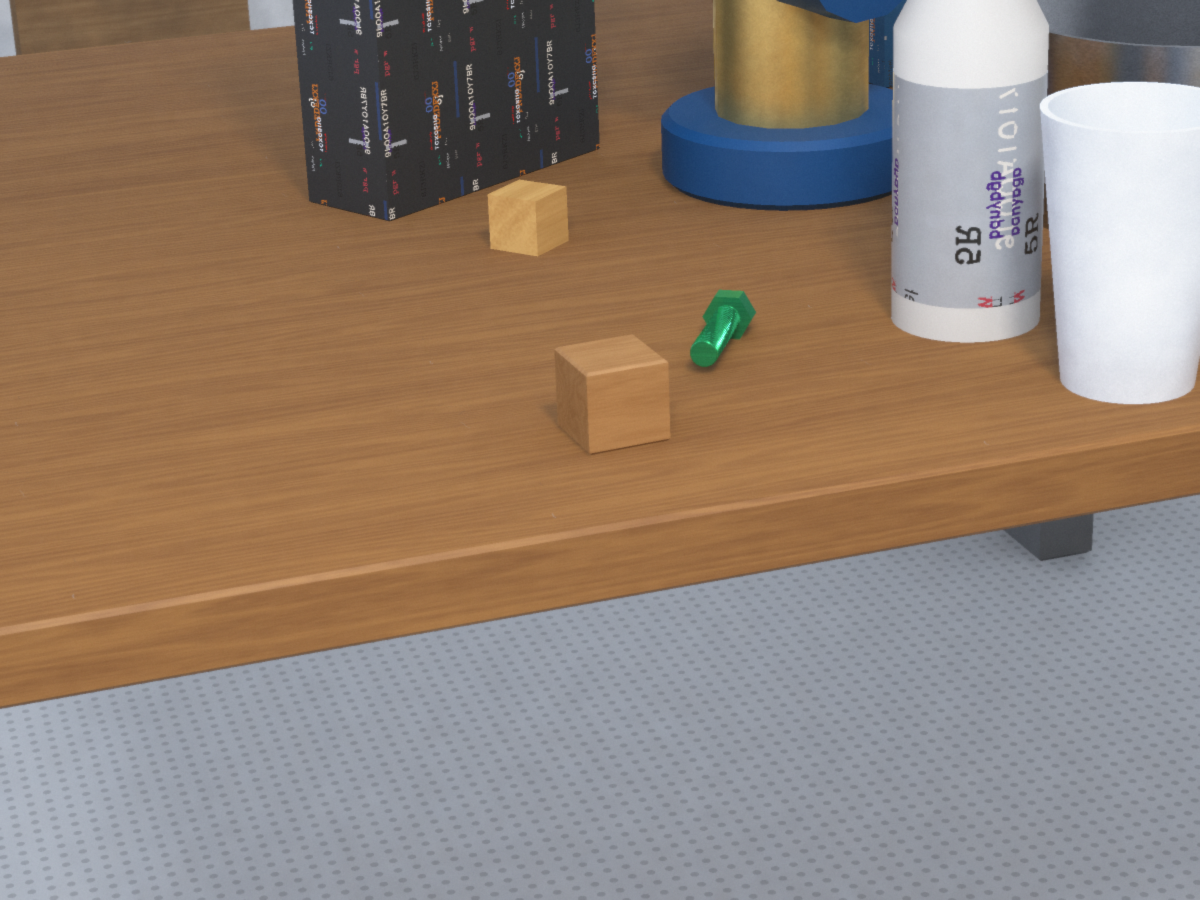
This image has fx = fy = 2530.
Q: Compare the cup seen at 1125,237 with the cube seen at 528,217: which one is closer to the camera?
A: The cup.
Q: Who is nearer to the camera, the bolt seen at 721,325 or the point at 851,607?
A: The bolt seen at 721,325.
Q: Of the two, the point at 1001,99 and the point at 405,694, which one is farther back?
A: The point at 405,694.
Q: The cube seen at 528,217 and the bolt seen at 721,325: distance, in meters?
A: 0.17m.
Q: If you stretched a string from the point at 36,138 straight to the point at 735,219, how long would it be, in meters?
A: 0.43m.
